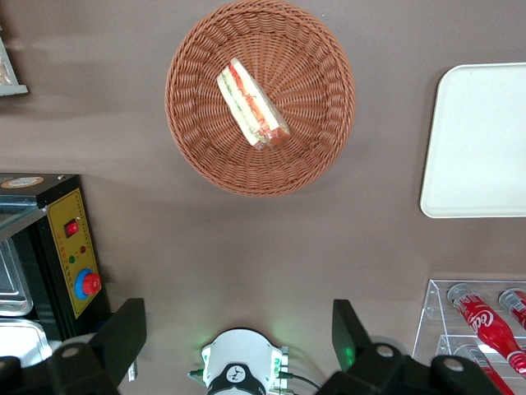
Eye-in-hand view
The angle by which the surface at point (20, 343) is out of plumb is 88°.
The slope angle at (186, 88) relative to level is 60°.
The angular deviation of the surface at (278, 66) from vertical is 85°.
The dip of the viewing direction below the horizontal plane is 69°.
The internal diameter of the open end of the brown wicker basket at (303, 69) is 27.3 centimeters.
